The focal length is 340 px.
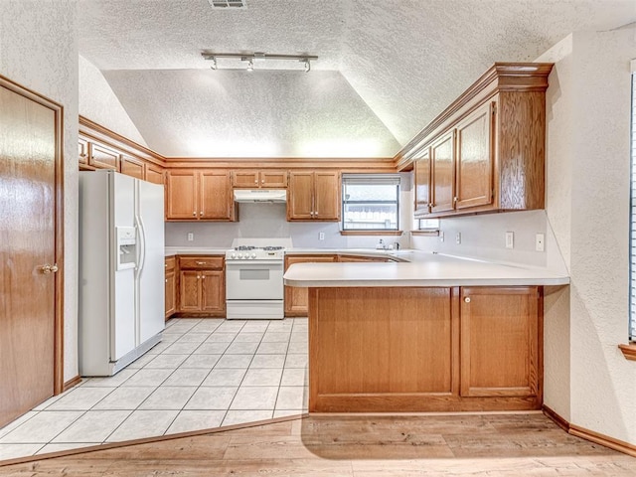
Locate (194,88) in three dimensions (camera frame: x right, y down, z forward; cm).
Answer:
(-147, -178, 398)

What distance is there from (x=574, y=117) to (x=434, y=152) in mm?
1398

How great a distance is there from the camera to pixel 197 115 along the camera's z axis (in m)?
4.35

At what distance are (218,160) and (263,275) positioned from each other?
1.78 m

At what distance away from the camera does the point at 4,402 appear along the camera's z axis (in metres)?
2.02

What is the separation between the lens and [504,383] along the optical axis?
2.15 meters

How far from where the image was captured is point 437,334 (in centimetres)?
213

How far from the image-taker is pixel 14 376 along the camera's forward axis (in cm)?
209

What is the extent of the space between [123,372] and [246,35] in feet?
10.3

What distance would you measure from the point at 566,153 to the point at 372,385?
1.81m

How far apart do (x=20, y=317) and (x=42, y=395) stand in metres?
0.60

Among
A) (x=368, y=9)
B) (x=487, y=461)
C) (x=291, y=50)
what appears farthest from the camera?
(x=291, y=50)

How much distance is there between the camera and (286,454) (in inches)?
69.8

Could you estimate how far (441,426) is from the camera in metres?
2.03

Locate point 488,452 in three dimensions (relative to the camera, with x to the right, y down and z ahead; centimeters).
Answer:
(92, 115, 180)

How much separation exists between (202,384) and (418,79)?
10.5 feet

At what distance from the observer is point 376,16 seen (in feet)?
8.57

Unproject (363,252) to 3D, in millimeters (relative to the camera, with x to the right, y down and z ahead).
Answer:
(587, 187, 4355)

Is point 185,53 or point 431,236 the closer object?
point 185,53

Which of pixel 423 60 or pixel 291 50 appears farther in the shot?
pixel 291 50

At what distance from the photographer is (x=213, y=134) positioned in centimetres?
466

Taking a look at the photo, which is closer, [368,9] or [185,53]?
[368,9]

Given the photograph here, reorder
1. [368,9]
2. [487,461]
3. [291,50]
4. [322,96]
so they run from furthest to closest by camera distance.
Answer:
[322,96]
[291,50]
[368,9]
[487,461]
